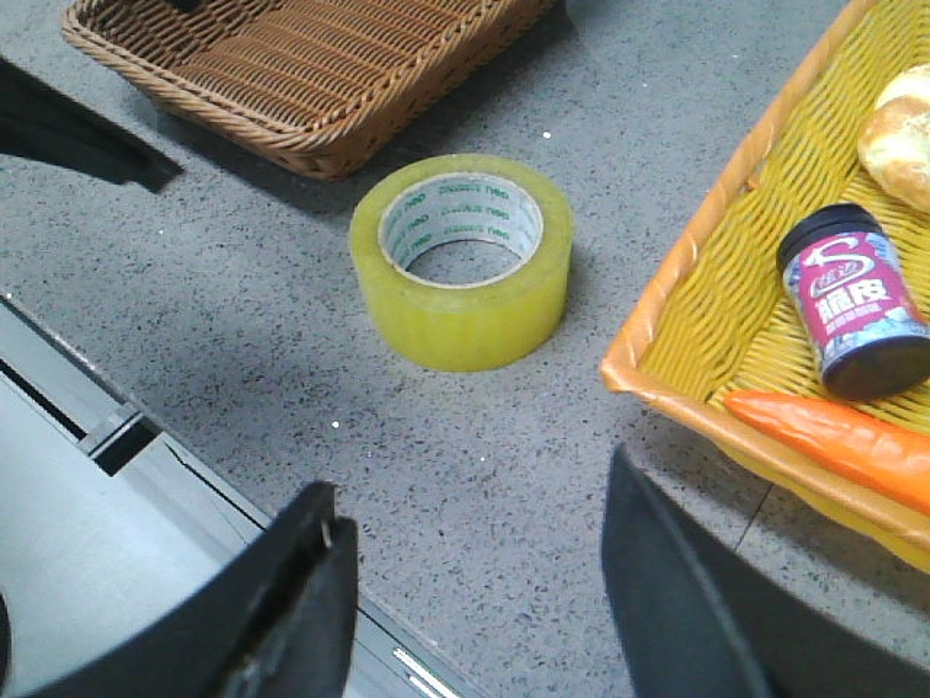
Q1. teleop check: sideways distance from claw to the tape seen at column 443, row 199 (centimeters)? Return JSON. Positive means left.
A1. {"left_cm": 1.4}

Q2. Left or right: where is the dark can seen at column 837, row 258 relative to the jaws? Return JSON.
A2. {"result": "right"}

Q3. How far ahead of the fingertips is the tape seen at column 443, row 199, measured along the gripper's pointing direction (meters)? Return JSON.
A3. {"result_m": 0.294}

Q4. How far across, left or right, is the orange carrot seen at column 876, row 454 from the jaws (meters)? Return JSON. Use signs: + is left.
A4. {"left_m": -0.157}

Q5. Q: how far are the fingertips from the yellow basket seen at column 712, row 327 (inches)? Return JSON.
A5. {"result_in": 9.3}

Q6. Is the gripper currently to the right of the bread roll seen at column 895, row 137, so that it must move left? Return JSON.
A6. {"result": false}

